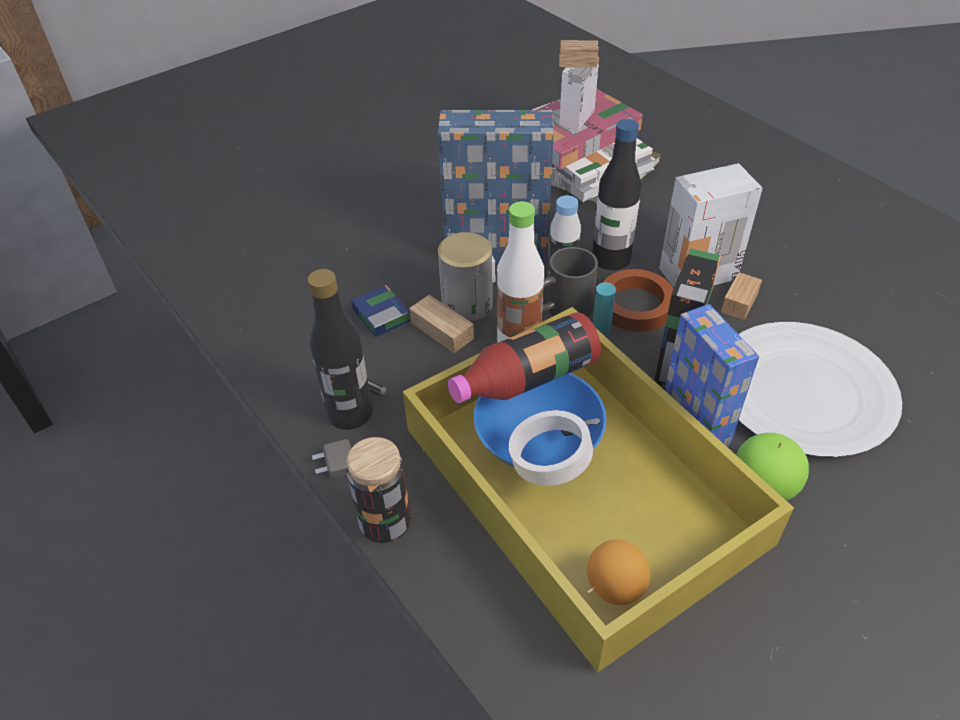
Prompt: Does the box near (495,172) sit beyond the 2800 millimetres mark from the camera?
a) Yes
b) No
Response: b)

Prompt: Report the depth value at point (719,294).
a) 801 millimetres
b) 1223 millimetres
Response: b)

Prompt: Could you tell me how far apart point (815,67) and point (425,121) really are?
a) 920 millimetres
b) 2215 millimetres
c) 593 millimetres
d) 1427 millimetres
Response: b)

